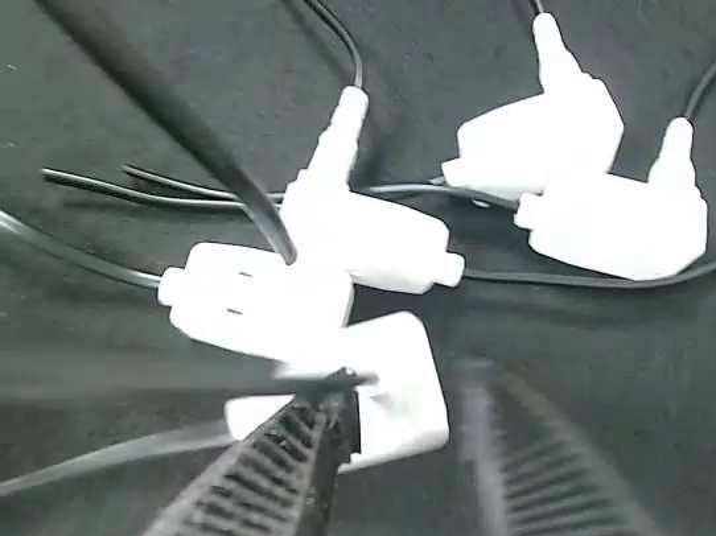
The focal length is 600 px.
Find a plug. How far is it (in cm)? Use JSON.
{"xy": [562, 131], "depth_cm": 18.8}
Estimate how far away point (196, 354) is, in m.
0.190
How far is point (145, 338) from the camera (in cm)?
19.0
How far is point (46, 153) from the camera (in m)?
0.205
